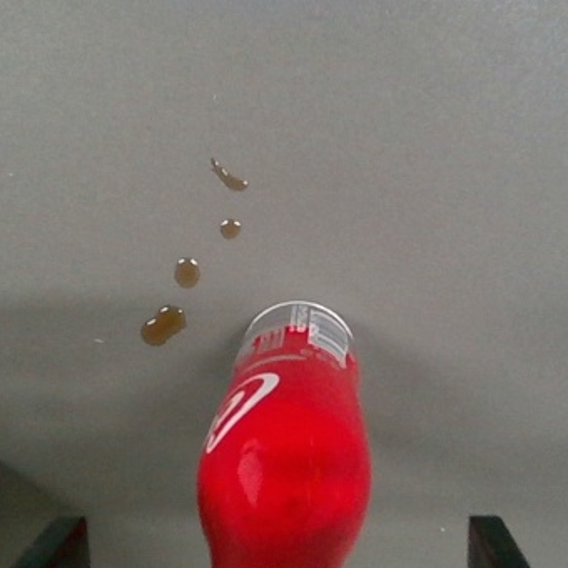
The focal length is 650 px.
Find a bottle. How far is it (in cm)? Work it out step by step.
Location: (283, 478)
Edge pixels: (200, 503), (365, 509)
Size in the image = sqrt((365 - 200)^2 + (509 - 503)^2) = 165 px
Actual size: about 4.4 cm
Depth = focal length * actual size / size in the image = 650 * 4.4 / 165 = 17.3 cm
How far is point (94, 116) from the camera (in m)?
0.265
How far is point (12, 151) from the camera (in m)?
0.269
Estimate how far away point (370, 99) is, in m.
0.264
